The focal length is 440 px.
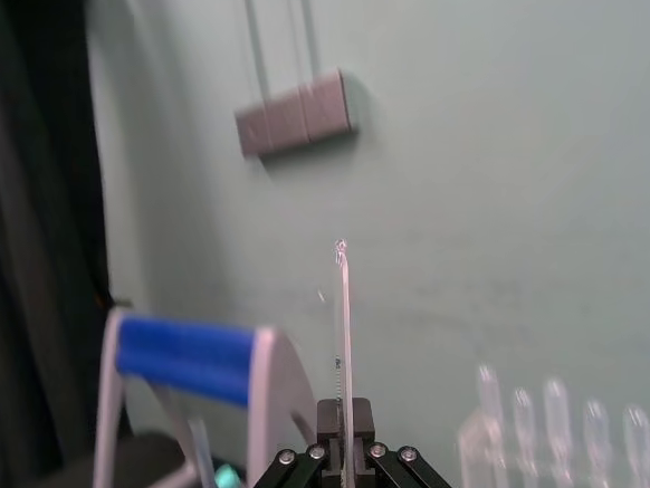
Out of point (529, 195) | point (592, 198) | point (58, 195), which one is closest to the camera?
point (592, 198)

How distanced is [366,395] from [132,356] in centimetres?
45.4

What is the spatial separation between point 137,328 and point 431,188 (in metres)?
0.457

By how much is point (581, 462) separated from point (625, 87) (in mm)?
418

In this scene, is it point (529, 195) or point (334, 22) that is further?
point (334, 22)

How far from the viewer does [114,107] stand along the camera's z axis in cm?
120.9

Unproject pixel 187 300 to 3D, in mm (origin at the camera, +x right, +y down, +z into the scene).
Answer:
(-367, 152, 1158)

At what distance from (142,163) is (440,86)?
0.848 metres

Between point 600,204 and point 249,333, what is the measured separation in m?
0.444

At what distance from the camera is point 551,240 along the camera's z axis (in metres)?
0.579

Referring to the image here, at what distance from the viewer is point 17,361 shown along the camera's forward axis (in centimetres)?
90.1

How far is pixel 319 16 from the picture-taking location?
0.744 m

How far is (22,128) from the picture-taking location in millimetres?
830

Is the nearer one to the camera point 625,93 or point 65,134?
point 625,93

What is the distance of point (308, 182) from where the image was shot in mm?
825

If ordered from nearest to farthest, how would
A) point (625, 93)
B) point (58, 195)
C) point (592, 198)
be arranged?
point (625, 93) → point (592, 198) → point (58, 195)

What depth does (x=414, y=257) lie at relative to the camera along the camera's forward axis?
0.710 metres

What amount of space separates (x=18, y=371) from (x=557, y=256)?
1035mm

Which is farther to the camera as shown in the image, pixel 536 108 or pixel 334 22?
pixel 334 22

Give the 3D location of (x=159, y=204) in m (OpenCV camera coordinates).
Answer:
(-0.441, -0.104, 1.160)

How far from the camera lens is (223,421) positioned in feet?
3.679

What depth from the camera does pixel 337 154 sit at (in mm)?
773

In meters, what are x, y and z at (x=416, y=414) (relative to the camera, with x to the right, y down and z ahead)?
(0.158, 0.298, 0.759)
